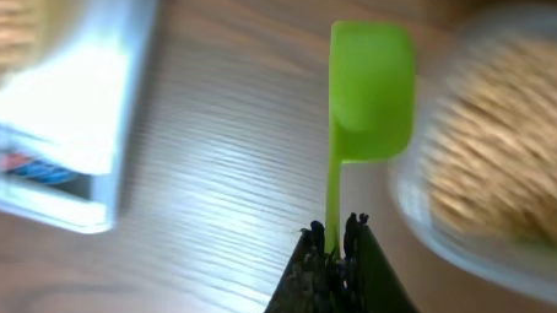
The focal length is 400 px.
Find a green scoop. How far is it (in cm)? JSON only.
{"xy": [368, 88], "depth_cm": 10.7}
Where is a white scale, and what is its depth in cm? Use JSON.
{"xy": [71, 144], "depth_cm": 23.1}
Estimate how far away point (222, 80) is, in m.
0.239
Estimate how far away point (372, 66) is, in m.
0.108
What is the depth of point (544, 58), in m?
0.173
